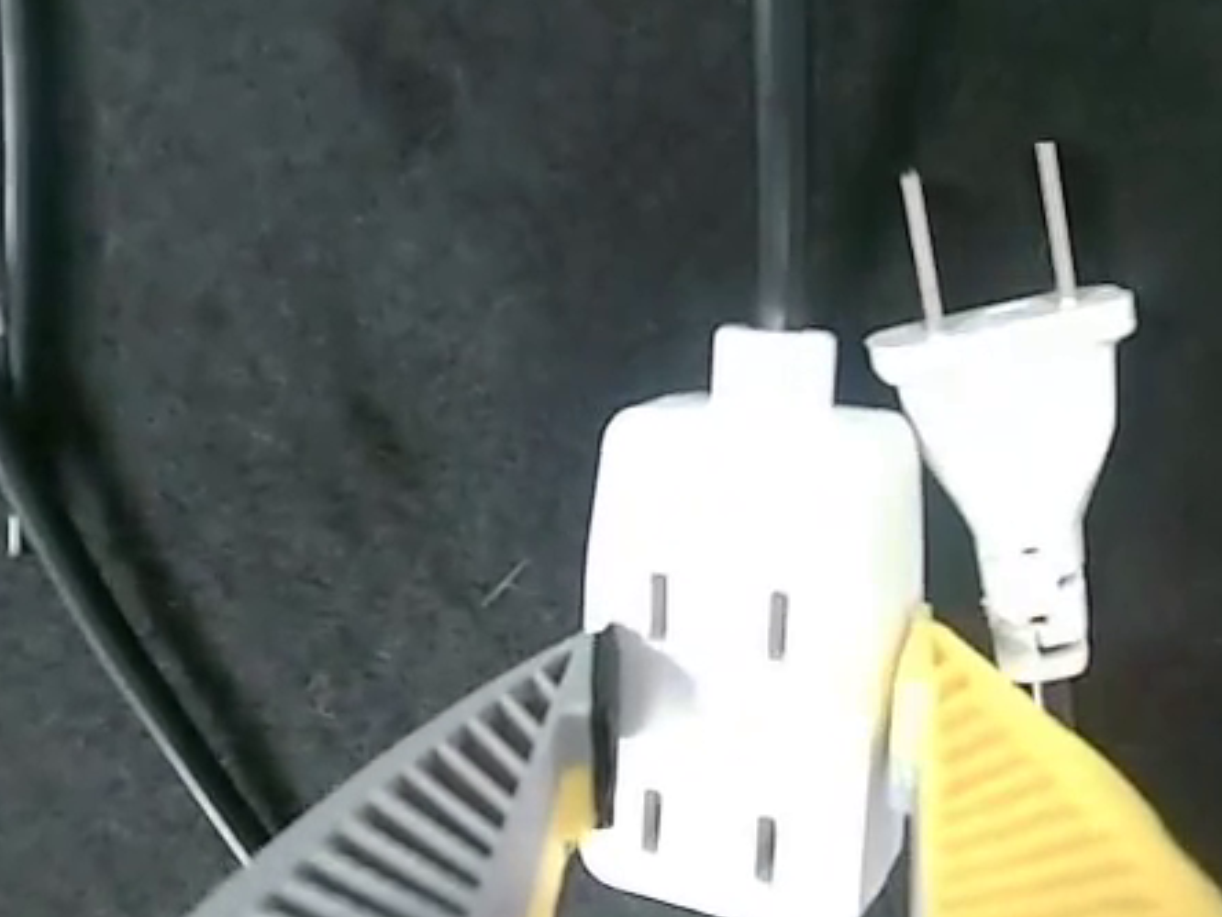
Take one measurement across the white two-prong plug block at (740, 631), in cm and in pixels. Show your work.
Physical size ~ 2.9 cm
Endpoints: (588, 621), (901, 643)
Apparent size = sqrt((901 - 588)**2 + (643 - 621)**2) = 314 px
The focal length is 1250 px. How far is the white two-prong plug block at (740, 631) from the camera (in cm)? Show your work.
Distance = focal length * physical size / apparent size = 1250 * 2.9 / 314 = 11.5 cm
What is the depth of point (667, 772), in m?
0.118
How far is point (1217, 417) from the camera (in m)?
0.127
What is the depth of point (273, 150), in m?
0.127
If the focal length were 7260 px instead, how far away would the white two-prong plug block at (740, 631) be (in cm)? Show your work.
Distance = focal length * physical size / apparent size = 7260 * 2.9 / 314 = 67.1 cm
